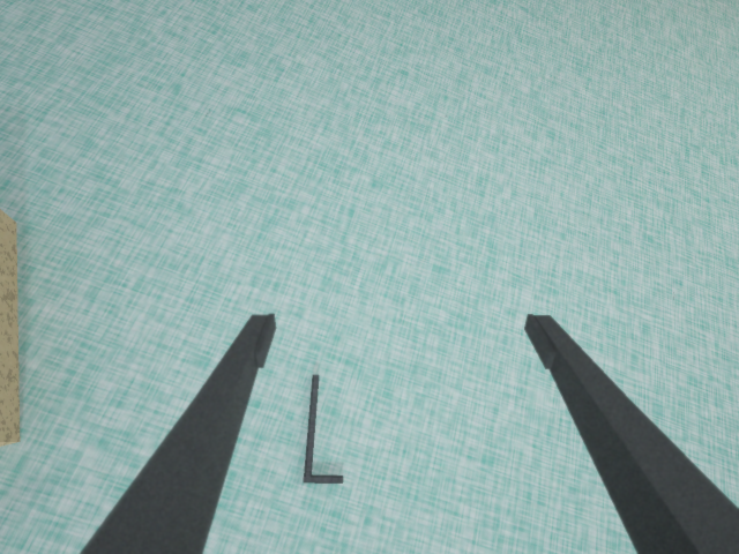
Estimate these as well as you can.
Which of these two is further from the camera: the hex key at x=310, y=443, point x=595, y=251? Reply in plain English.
I'd go with point x=595, y=251.
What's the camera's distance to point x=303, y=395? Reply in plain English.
Looks like 219 mm.
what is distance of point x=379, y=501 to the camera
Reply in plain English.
Roughly 209 mm from the viewpoint.
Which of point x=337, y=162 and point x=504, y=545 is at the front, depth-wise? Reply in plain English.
That would be point x=504, y=545.
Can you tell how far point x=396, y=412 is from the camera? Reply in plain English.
227 mm from the camera.
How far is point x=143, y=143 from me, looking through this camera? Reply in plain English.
I'd say 251 mm.
